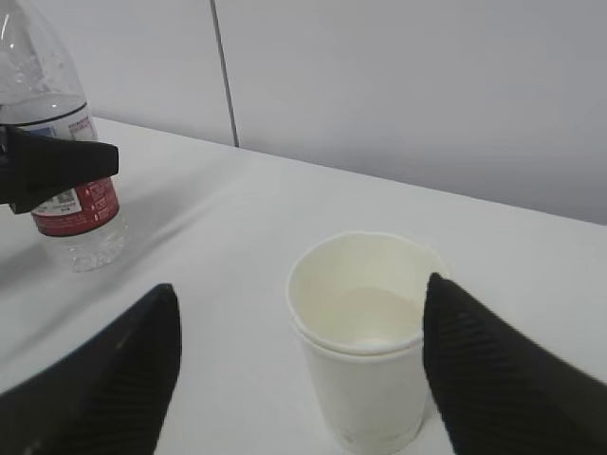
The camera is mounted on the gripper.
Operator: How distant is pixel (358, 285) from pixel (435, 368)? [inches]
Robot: roughly 6.1 inches
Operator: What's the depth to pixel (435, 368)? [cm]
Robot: 11.1 centimetres from the camera.
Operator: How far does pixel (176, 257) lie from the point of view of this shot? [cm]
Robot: Estimated at 39.8 centimetres.
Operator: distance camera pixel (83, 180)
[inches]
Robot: Close to 12.9 inches.
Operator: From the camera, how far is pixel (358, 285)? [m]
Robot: About 0.265 metres.
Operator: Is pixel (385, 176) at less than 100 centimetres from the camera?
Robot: Yep.
